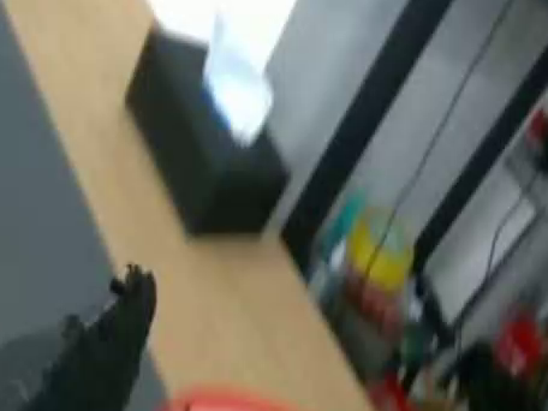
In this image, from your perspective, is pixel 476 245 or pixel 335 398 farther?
pixel 476 245

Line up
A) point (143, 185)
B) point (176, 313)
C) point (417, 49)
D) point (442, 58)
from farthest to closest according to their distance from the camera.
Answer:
point (442, 58) > point (417, 49) > point (143, 185) > point (176, 313)

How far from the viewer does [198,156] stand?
28.27 inches

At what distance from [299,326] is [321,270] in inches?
13.05

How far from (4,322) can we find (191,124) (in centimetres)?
27.5

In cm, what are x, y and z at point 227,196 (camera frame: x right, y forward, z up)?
(-5.4, 73.0, 0.7)

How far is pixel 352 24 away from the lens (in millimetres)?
924

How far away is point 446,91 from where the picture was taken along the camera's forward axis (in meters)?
1.08

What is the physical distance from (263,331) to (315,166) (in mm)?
355

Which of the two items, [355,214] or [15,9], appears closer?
[15,9]

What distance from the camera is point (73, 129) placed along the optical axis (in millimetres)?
739

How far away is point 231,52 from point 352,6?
253mm

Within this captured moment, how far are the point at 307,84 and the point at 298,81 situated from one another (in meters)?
0.02

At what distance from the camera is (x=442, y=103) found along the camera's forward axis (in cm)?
110.0

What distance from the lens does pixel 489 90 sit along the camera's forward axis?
1.17 metres

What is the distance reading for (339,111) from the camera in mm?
1026

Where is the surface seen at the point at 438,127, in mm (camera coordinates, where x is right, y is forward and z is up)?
(325, 1139, 114)

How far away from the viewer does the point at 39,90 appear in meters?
0.73

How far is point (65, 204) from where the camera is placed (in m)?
0.65

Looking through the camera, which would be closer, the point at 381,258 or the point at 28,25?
the point at 28,25

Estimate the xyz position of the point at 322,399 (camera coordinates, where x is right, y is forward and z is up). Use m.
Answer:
(0.059, 0.695, -0.177)

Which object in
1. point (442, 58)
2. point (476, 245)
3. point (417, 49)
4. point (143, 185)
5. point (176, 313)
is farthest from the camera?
point (476, 245)

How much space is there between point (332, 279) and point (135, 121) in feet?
1.40
